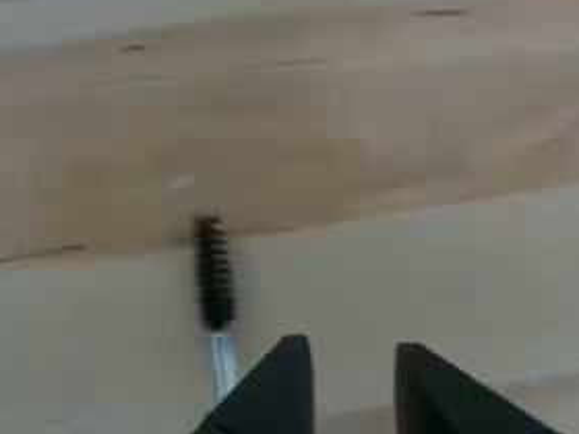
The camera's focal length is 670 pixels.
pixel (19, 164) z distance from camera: 13 cm.
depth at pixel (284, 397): 8 cm.
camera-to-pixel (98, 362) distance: 14 cm.
